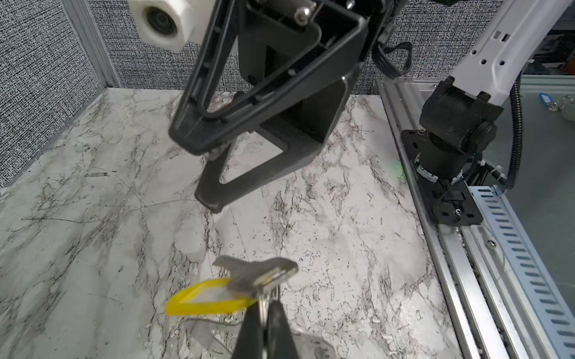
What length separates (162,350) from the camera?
314mm

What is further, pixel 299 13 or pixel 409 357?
pixel 409 357

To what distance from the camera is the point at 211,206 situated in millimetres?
150

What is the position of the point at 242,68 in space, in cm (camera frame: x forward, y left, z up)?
(17.0, 2.9, 6.7)

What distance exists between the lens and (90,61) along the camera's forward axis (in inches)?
26.30

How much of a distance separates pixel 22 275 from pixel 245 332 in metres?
0.460

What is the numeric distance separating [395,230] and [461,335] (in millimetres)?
133

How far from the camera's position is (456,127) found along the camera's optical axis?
1.283 feet

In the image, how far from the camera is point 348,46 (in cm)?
11.3

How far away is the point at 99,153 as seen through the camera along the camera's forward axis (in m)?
0.519

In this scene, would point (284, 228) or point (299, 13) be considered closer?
point (299, 13)

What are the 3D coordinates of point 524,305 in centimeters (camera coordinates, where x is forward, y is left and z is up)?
(36.5, -27.7, -13.7)

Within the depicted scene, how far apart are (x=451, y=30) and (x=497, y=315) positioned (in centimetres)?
55.8

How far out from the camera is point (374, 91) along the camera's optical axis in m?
0.716

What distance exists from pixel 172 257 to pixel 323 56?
0.361m

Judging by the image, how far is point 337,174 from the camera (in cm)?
49.6

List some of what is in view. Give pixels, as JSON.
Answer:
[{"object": "yellow-tagged key", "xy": [257, 273]}]

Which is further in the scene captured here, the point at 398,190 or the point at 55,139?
the point at 55,139
